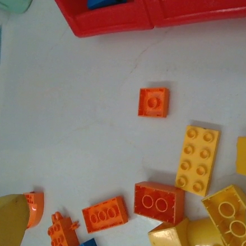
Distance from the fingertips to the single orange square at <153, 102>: 16.1 centimetres.
